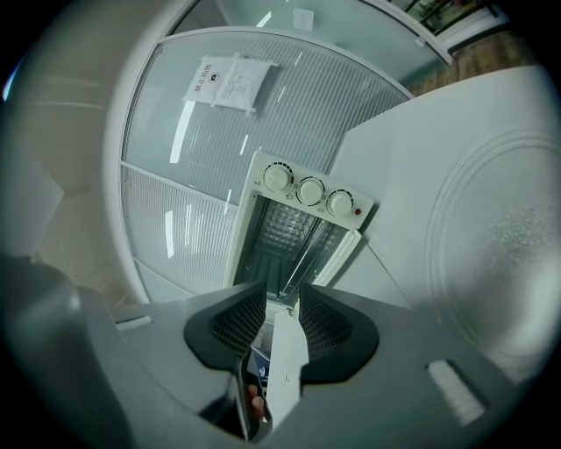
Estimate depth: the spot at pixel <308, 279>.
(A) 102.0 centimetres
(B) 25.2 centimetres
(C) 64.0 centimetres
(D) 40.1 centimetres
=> D
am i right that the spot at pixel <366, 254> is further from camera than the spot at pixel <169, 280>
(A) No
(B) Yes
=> A
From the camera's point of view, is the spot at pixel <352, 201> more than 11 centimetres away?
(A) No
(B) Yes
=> B
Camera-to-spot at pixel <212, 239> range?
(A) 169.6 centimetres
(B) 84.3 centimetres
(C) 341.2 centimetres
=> B
